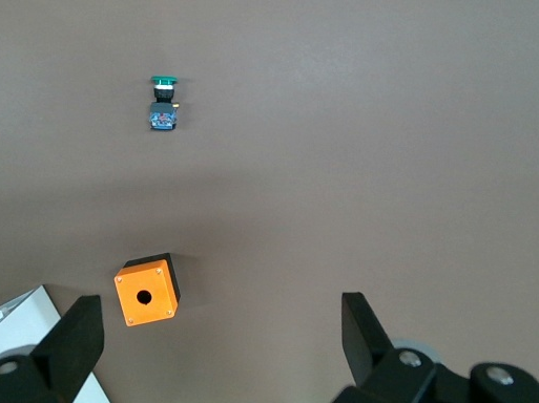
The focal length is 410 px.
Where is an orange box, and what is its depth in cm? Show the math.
Position in the image: (147, 288)
Endpoints: (140, 258), (154, 321)
Apparent size = sqrt((154 - 140)**2 + (321 - 258)**2) = 65 px
Real size ~ 9.6 cm
Distance = focal length * real size / apparent size = 410 * 9.6 / 65 = 60.6 cm
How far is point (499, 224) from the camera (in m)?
0.644
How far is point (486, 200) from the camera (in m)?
0.640
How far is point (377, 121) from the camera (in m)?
0.627
